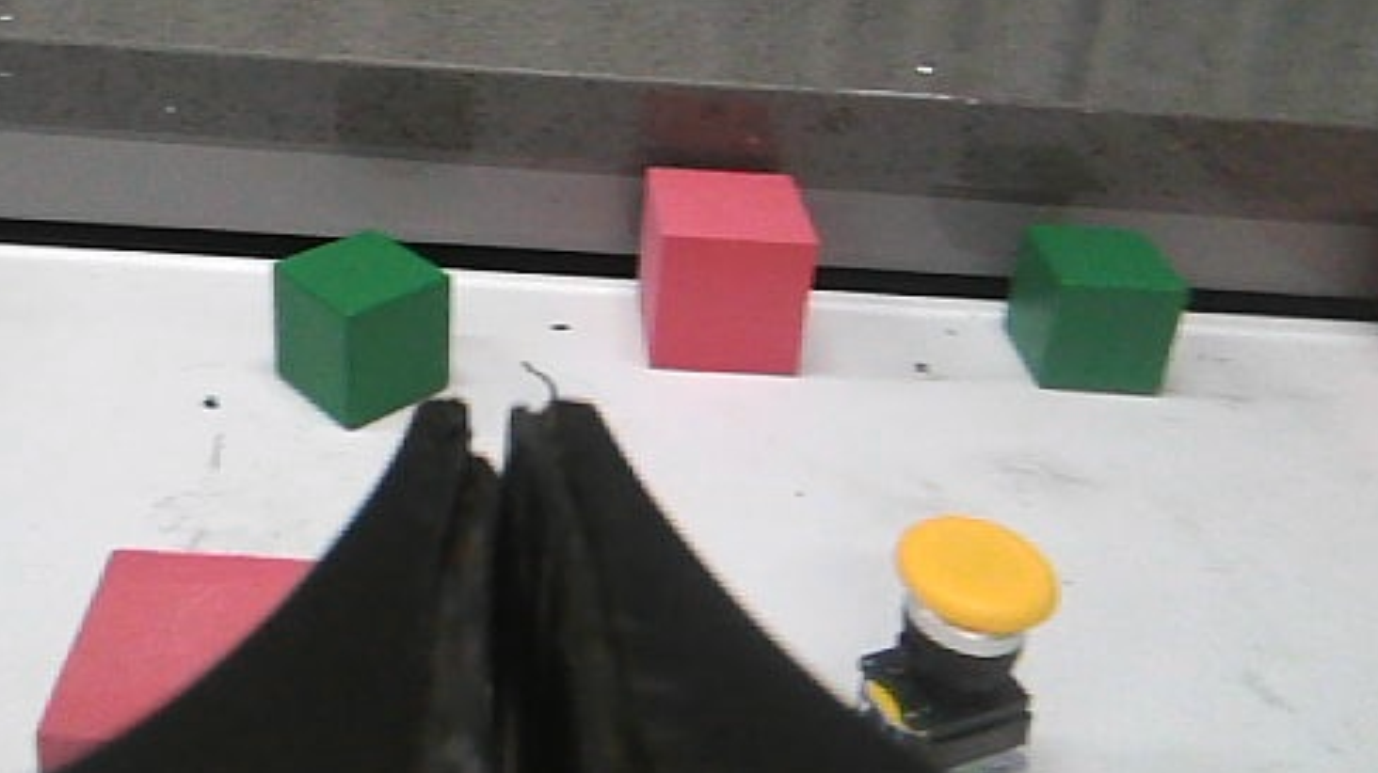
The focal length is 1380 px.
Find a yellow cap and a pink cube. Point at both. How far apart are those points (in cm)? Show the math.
Yellow cap: at (967, 571), depth: about 33.6 cm
Pink cube: at (729, 249), depth: about 51.8 cm
Gap in the image plane: about 7.5 cm
Depth gap = 51.8 - 33.6 = 18.2 cm
Total distance = sqrt(gap in the image plane^2 + depth gap^2) = sqrt(7.5^2 + 18.2^2) = 19.7 cm
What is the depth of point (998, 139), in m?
0.574
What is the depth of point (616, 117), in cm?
57.3
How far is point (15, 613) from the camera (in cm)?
40.5
